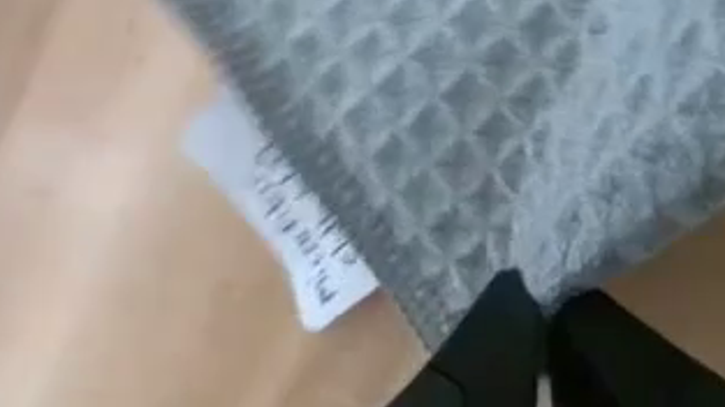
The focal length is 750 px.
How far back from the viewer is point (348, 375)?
14.4 centimetres

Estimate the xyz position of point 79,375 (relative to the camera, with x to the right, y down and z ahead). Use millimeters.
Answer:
(-62, 38, 179)

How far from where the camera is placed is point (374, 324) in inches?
5.54

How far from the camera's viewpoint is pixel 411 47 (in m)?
0.128

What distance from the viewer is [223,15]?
0.145 meters

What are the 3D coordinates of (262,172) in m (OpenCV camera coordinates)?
(-0.019, -0.006, 0.151)

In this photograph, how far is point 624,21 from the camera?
0.112 m

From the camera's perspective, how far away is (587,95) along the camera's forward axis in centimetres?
11.4

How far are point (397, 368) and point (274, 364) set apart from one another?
2.7 cm

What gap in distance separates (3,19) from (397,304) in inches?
4.87

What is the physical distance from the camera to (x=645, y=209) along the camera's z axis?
102mm

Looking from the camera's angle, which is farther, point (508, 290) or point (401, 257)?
point (401, 257)

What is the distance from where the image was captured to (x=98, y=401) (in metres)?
0.176

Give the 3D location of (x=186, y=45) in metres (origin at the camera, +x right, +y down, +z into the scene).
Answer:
(-0.036, -0.033, 0.161)

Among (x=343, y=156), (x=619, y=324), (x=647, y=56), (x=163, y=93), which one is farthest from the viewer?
(x=163, y=93)

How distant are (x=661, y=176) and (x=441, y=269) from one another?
0.039 m

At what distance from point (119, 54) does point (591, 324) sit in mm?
126

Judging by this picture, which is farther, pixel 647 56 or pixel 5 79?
pixel 5 79

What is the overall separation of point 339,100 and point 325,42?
1.1cm

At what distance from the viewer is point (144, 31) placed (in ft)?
0.545

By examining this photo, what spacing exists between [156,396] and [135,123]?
2.29 inches

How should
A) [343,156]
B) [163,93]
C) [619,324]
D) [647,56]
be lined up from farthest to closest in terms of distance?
1. [163,93]
2. [343,156]
3. [647,56]
4. [619,324]

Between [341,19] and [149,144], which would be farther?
[149,144]
